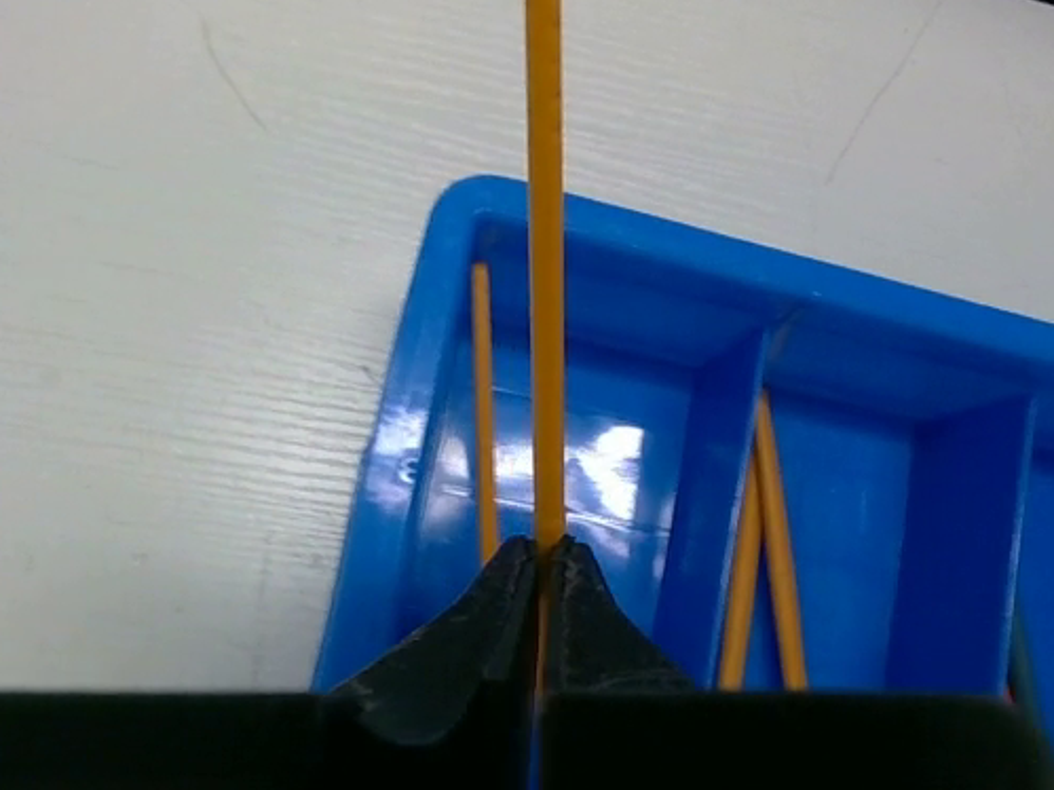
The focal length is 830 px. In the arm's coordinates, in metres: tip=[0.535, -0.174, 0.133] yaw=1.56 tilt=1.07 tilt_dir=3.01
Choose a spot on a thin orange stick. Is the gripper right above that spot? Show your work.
Thin orange stick: at (478, 288)
Spot straight below the gripper: (481, 579)
Offset right in the image ~ -0.009 m
Offset up in the image ~ 0.070 m
Image right, in the arm's axes = (cos(yaw), sin(yaw)) = (cos(1.56), sin(1.56)) = (0.011, 1.000)
Image up, in the arm's axes = (-sin(yaw), cos(yaw)) = (-1.000, 0.011)
Move = offset right * image right + offset up * image up = -0.009 * (0.011, 1.000) + 0.070 * (-1.000, 0.011) = (-0.070, -0.008) m
New position = tip + move = (0.535, -0.174) + (-0.070, -0.008) = (0.465, -0.182) m
Distance to move = sqrt((-0.070)**2 + (-0.008)**2) = 0.070 m
Lined up (within 0.02 m)? 0.070 >= 0.02, so no
